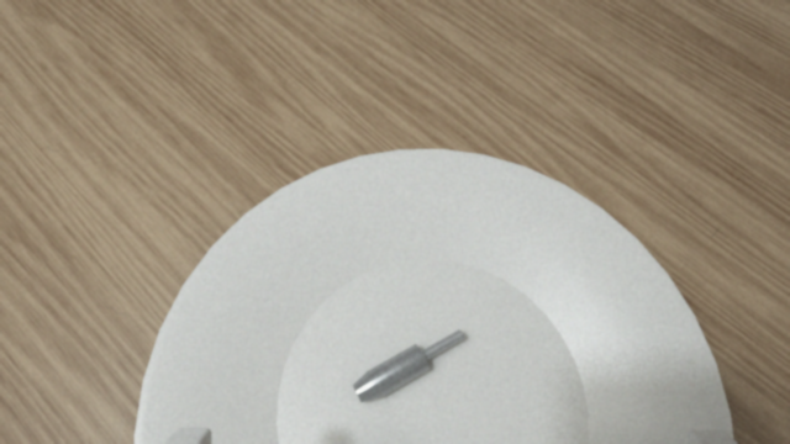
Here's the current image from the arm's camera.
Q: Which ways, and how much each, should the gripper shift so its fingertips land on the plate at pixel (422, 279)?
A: left: 0.1 cm, up: 1.2 cm and forward: 10.6 cm
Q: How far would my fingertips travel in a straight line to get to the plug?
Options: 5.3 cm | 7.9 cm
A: 7.9 cm
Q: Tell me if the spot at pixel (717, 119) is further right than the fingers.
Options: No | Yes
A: Yes
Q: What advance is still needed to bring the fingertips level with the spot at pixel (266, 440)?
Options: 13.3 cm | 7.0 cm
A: 7.0 cm
